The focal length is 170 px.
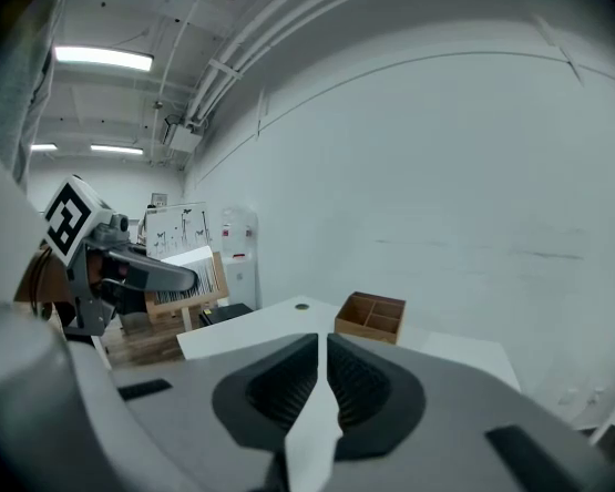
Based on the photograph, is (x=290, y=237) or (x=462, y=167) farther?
(x=290, y=237)

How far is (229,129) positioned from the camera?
211.7 centimetres

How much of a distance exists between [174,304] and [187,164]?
5588 millimetres

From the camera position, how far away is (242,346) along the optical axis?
0.45 metres

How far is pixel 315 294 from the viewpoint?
3.570 feet

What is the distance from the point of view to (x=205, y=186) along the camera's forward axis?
272.7cm

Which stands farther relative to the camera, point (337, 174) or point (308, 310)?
point (337, 174)

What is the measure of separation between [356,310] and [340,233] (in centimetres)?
49.6

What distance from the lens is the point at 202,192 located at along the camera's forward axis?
2853mm

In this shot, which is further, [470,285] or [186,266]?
[470,285]

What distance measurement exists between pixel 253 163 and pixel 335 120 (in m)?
0.98

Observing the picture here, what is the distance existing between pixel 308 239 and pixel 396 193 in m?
0.61

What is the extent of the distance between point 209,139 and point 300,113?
2.71 m

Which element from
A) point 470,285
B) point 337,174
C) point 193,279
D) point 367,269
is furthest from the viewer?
point 337,174

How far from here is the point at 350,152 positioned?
0.89 metres

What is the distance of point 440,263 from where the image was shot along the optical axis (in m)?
0.61

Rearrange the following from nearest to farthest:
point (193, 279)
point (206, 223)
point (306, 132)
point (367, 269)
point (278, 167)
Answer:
point (193, 279)
point (206, 223)
point (367, 269)
point (306, 132)
point (278, 167)

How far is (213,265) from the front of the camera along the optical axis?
213 mm

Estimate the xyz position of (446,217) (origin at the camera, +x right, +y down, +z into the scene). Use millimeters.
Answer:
(600, -128, 592)

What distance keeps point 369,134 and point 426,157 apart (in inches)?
13.63

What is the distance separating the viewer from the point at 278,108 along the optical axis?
1391mm

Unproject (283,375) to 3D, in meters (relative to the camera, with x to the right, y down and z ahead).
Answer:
(-0.012, 0.059, 0.066)

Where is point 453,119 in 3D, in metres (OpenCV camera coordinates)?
(0.678, -0.614, 0.515)
